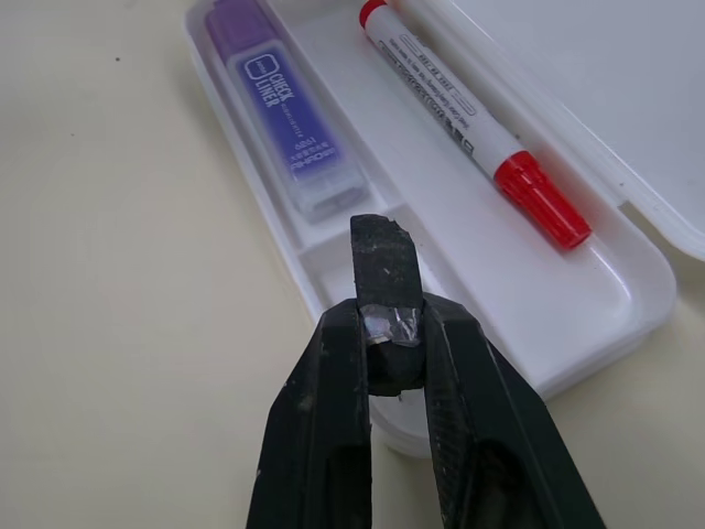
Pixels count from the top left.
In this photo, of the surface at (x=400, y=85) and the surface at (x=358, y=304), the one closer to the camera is the surface at (x=358, y=304).
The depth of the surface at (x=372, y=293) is 91 millimetres.
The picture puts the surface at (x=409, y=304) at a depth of 89 millimetres.
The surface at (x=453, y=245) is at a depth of 158 millimetres.
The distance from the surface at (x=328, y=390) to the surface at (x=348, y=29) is 200 millimetres.
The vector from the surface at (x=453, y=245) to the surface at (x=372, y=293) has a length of 77 millimetres.
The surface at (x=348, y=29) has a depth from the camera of 213 millimetres.
